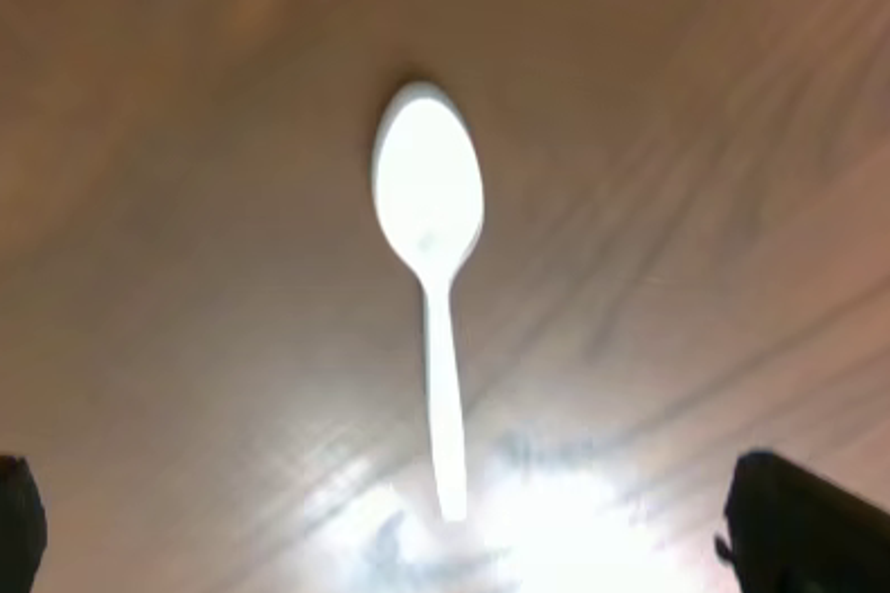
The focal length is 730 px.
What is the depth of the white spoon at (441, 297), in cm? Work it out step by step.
True size ≈ 16.5 cm
Endpoints: (414, 83), (466, 495)
Apparent size = √((466 − 414)² + (495 − 83)²) = 415 px
Distance from the camera = focal length × true size / apparent size = 730 × 16.5 / 415 = 29.0 cm
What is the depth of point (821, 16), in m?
0.26
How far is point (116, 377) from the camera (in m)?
0.29
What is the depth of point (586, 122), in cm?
27.0
